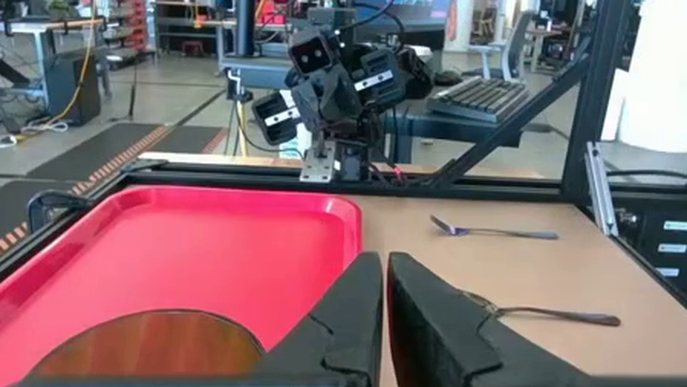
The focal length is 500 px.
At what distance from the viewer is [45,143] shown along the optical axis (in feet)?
12.75

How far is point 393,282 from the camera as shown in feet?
0.31

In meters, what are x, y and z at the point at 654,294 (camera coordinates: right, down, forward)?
(0.369, 0.120, 0.589)

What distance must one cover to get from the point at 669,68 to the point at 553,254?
3.91 metres

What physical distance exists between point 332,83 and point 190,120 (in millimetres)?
4338

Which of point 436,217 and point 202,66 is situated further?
point 202,66

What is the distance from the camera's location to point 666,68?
12.331ft

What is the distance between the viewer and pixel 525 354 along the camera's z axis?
6.4 centimetres

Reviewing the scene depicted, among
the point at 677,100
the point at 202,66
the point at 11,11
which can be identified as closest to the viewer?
the point at 677,100

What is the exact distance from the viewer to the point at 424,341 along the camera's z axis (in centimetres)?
7.5

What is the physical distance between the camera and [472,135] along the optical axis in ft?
4.11

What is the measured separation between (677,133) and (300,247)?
165.70 inches

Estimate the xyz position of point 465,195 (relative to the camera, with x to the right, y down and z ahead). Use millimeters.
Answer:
(217, 3, 882)

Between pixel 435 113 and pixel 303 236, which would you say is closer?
pixel 303 236

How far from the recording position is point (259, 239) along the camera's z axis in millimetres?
658

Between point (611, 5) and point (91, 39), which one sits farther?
point (91, 39)

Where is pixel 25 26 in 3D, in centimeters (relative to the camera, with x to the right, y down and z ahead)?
(-275.0, -144.1, 420.2)

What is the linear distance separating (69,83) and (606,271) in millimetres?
4922

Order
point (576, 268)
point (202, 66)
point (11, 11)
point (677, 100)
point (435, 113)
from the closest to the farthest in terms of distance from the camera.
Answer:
point (576, 268)
point (435, 113)
point (677, 100)
point (11, 11)
point (202, 66)

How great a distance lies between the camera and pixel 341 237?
2.204 ft

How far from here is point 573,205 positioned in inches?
34.15

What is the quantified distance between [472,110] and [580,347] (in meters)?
0.91

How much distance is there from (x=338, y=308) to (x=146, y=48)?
581.7cm
